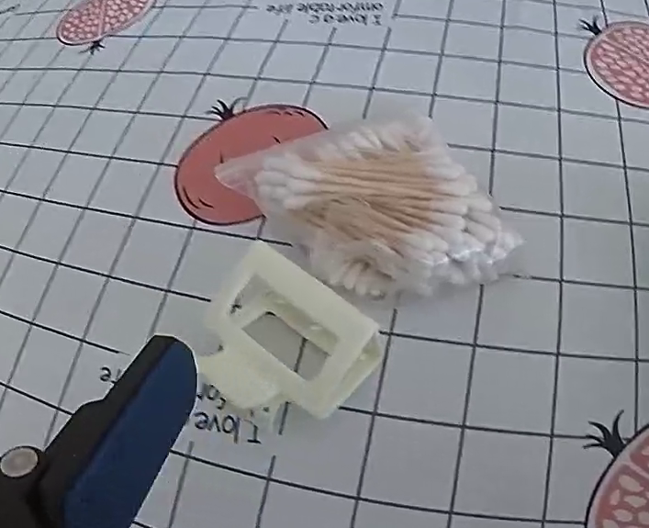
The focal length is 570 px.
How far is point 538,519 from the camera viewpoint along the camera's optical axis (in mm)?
155

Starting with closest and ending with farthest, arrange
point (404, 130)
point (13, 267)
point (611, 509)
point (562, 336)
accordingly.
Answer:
1. point (611, 509)
2. point (562, 336)
3. point (404, 130)
4. point (13, 267)

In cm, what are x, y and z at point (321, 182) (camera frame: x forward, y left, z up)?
(19.1, 0.1, 2.8)

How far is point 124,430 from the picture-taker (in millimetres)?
86

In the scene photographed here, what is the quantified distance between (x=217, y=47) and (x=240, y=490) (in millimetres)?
220

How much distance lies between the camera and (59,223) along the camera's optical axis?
0.789 feet

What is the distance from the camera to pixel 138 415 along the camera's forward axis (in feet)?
0.297

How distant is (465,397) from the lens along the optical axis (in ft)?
0.588

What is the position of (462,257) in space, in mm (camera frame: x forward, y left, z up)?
(179, -44, 2)

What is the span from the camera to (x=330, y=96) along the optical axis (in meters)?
0.254

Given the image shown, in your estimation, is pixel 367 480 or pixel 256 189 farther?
pixel 256 189

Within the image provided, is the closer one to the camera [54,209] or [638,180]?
[638,180]

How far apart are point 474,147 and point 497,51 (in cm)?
6.6

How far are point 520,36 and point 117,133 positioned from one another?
21.1cm

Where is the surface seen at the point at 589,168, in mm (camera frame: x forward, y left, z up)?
(214, -110, 38)

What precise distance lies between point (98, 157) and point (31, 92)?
0.292 ft

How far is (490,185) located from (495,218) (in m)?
0.037

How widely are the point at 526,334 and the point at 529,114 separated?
106 mm

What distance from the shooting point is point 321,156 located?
0.197 metres

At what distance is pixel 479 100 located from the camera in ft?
0.791

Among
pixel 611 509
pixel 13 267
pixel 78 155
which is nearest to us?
pixel 611 509

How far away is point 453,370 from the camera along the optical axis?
7.26 inches

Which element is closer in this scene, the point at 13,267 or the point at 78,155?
the point at 13,267
